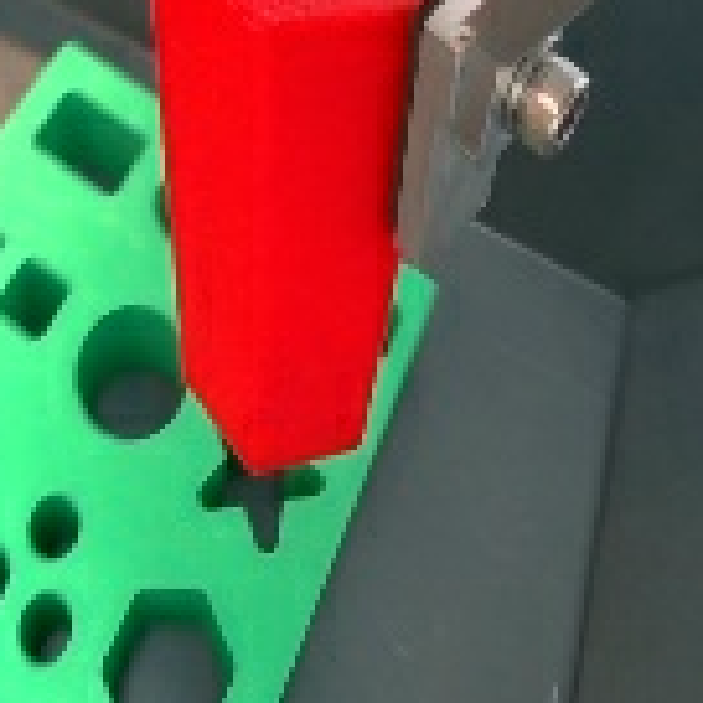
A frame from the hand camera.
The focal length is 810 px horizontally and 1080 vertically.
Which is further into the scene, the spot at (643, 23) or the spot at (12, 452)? The spot at (643, 23)
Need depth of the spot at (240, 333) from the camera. 16 cm
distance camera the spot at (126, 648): 36 cm
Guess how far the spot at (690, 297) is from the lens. 47 cm
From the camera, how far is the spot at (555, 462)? 45 cm
